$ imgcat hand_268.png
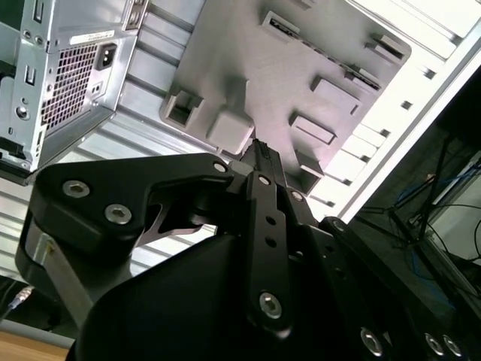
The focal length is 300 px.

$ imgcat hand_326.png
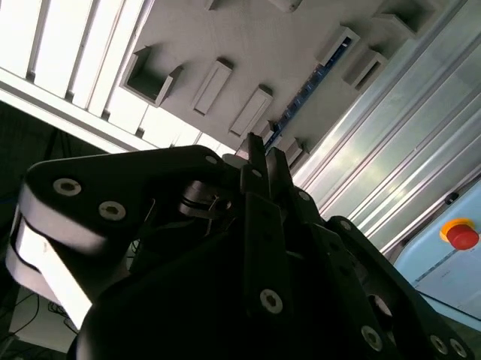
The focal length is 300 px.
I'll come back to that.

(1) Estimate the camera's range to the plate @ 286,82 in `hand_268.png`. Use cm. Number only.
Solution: 33.5
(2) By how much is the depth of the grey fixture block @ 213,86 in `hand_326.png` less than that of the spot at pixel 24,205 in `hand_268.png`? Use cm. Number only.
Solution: 14.4
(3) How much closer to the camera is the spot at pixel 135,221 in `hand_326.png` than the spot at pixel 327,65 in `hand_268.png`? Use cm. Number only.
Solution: 24.9
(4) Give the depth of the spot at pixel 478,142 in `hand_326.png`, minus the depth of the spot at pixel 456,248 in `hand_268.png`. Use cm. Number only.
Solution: -99.6
